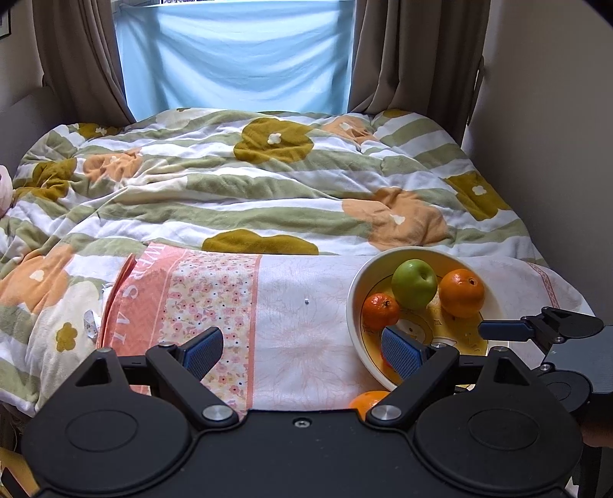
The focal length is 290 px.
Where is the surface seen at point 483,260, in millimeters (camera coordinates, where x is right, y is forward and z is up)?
(280, 378, 8)

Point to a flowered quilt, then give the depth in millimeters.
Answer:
(230, 184), 731 millimeters

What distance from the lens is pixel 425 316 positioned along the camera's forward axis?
0.301 m

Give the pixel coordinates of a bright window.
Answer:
(238,54)

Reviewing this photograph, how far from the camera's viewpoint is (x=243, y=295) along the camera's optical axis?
1.041ft

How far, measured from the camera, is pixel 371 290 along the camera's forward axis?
0.312 metres

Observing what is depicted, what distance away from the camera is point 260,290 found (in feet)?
1.059

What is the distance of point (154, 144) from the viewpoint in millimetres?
876

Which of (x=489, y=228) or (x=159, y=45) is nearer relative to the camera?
(x=489, y=228)

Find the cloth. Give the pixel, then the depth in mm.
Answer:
(307, 326), 296 mm

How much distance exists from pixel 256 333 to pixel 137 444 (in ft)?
0.806

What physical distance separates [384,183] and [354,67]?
0.659 m

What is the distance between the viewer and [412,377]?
3.04 inches

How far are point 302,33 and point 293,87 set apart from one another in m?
0.293

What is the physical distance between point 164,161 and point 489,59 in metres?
1.433

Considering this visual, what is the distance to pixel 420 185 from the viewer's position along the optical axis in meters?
0.753

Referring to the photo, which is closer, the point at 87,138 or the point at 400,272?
the point at 400,272

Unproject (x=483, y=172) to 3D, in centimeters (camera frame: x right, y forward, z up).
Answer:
(84.2, 107.9, 43.3)

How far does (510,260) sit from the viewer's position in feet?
1.265

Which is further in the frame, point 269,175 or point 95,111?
point 95,111
